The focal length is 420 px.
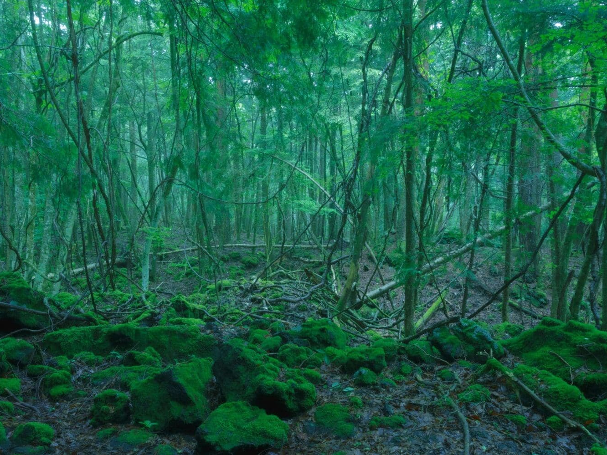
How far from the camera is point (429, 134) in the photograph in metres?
5.46

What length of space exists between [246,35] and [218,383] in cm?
372

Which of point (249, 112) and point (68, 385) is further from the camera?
point (249, 112)

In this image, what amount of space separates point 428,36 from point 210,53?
3927 mm

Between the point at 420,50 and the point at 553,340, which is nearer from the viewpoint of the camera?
the point at 553,340

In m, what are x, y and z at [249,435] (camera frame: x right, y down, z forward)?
(-0.47, 1.80, 3.59)

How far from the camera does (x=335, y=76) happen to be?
6812mm

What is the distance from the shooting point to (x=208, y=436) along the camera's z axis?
3.47m

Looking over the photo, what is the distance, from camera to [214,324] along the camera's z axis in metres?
7.22

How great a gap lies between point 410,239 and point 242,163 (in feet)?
23.8

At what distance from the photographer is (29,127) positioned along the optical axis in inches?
177

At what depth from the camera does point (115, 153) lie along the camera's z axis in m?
13.9

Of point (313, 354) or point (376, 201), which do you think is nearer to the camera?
point (313, 354)

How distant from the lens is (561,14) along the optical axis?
5.83m

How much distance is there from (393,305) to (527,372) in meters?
7.26

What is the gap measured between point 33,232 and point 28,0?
28.7 feet

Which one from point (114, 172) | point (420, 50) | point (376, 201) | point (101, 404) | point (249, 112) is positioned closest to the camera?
point (101, 404)

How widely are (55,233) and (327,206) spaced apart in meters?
9.89

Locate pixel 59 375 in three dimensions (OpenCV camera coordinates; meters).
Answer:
(-2.75, 1.66, 4.56)

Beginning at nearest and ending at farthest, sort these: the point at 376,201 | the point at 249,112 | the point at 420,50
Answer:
the point at 420,50, the point at 376,201, the point at 249,112

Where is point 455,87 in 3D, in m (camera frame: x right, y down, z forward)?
(1.92, -1.78, 5.39)

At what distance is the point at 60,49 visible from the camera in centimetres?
369

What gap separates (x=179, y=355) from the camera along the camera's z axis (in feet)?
18.3
